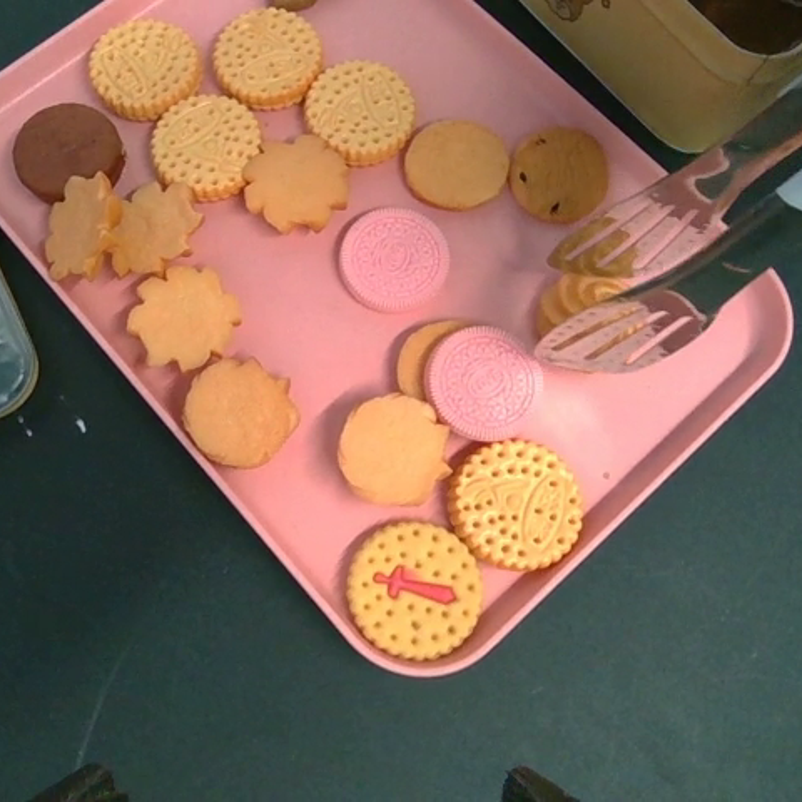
Which way should the pink tray at pixel 624,425 slide to get farther from the centre of the photo, left or right?
(A) right
(B) left
A
Mirror this picture across its horizontal midline: is the pink tray at pixel 624,425 now left or right of centre?
(A) left
(B) right
B
